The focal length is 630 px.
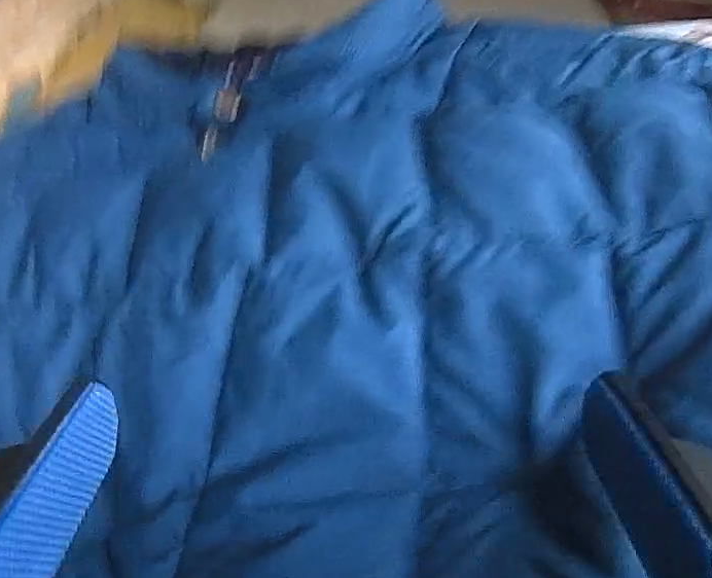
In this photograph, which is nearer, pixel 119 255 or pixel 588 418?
pixel 588 418

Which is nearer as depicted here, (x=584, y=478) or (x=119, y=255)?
(x=584, y=478)

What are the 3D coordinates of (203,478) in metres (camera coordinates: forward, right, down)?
(0.139, -0.035, 0.044)

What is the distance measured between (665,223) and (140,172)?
0.674 feet

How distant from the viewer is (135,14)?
3.065 feet

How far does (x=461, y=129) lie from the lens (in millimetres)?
198

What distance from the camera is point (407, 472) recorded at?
0.133 m

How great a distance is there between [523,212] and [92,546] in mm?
141

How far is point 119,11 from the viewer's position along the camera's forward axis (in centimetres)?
95.7

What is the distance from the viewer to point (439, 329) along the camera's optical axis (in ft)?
0.510

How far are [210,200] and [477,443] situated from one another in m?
0.123

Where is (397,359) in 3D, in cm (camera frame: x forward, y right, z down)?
(15.2, 1.0, 1.7)

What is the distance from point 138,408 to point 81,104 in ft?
0.794

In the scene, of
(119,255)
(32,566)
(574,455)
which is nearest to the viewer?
(32,566)

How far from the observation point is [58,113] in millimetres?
330

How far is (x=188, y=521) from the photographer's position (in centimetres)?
13.2

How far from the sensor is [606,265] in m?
0.159

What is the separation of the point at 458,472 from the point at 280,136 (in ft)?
0.490

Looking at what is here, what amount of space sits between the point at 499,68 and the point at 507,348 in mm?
151

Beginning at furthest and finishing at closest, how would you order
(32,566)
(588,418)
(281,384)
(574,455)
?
1. (281,384)
2. (574,455)
3. (588,418)
4. (32,566)

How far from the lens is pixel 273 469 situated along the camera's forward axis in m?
0.136

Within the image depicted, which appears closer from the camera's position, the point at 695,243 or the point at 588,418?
the point at 588,418

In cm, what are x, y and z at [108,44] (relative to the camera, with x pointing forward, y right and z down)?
(87.2, -38.2, -36.7)
